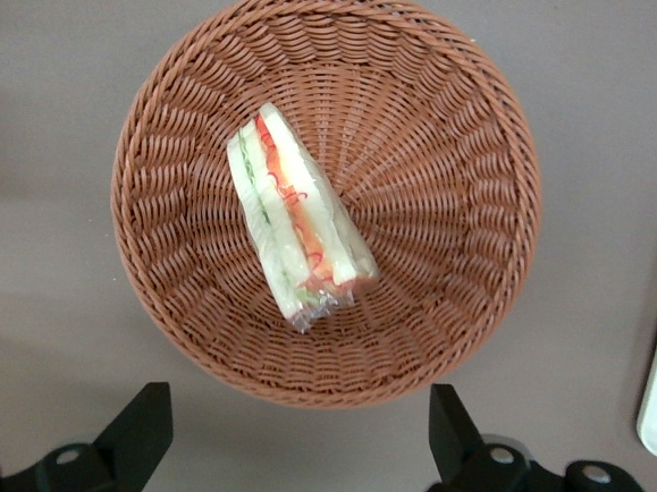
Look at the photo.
Question: Which direction, right or left, would a robot push the basket @ (175,95) to get it to the sandwich?
Answer: right

Question: To get to the sandwich, what vertical direction in the photo does the basket @ (175,95) need to move in?
Answer: down

